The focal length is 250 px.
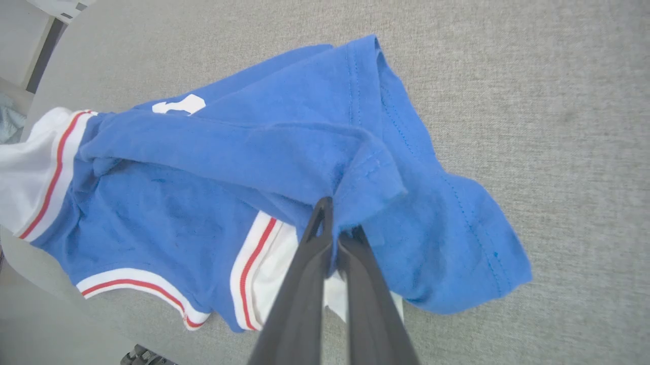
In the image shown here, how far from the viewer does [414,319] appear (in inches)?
5.44

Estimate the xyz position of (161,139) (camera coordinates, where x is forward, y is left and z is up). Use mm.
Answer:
(165, 109, 28)

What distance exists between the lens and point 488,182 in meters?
0.13

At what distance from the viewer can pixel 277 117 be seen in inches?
6.04

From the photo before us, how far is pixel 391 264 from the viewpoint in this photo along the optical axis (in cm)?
11.8

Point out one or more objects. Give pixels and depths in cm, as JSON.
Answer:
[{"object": "blue hem", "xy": [365, 173], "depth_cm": 9.3}]

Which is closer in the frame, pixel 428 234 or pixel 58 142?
pixel 428 234

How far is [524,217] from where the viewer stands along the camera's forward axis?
12.5cm

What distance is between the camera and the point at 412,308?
140 millimetres

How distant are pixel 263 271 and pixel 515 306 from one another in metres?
0.14

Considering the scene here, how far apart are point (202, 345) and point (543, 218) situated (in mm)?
252

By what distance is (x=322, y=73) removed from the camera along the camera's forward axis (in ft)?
0.49

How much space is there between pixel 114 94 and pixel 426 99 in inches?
13.49

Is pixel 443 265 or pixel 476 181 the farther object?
pixel 476 181

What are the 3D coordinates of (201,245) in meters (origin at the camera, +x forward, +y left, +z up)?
(0.183, 0.091, -0.047)

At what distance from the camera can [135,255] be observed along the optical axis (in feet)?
0.72

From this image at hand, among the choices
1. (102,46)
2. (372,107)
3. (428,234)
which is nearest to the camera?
(428,234)
